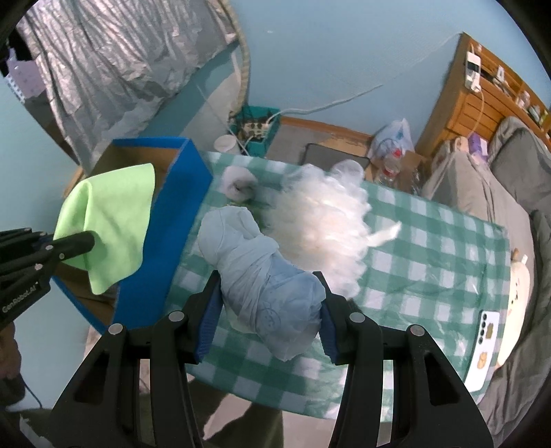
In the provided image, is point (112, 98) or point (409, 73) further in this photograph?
point (409, 73)

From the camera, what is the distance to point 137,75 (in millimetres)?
424

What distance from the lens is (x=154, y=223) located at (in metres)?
0.24

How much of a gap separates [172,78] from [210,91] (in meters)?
0.45

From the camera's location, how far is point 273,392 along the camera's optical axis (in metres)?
0.23

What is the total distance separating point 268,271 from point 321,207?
12.8 cm

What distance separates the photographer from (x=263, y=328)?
3.50 inches

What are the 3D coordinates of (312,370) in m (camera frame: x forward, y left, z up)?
(0.234, -0.063, -0.202)

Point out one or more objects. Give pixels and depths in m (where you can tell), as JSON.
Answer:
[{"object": "green checked tablecloth", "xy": [430, 248], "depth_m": 0.274}, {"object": "pale blue bundled cloth", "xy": [262, 276], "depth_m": 0.100}, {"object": "white mesh bath pouf", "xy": [320, 221]}, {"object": "phone", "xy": [486, 327]}]

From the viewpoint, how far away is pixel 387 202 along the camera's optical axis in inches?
12.49

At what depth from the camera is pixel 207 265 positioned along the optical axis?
12.35 inches

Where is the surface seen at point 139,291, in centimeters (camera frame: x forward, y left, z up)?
(22.8, 16.4, -8.8)

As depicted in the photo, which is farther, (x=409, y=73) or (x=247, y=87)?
(x=247, y=87)

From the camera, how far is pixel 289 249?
0.22 m

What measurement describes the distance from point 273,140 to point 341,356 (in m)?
1.40

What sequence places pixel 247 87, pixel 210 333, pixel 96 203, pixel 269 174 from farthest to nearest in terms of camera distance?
pixel 247 87 → pixel 269 174 → pixel 96 203 → pixel 210 333

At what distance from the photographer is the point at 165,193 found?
256 millimetres

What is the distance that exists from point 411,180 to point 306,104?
0.77m
